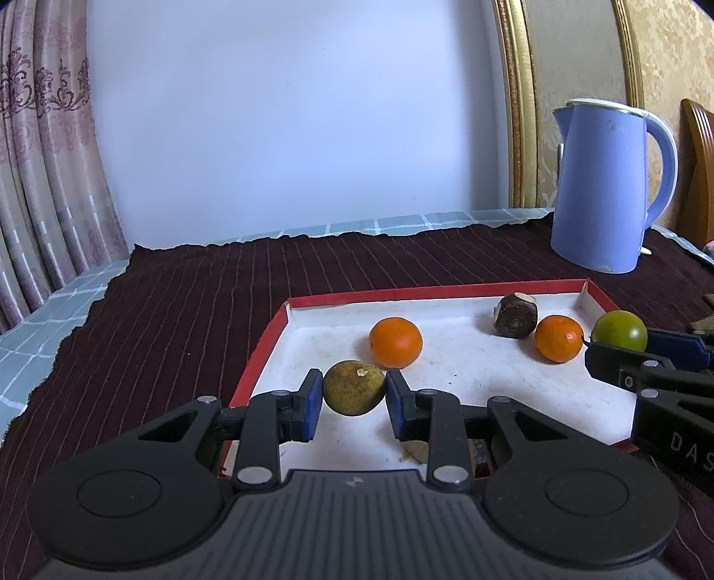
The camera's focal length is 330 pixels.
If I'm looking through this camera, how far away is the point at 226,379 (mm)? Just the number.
276
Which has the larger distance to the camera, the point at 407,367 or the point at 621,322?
point at 407,367
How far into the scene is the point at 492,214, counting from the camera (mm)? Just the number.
608
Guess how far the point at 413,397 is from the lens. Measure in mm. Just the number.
109
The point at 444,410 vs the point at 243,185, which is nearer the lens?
point at 444,410
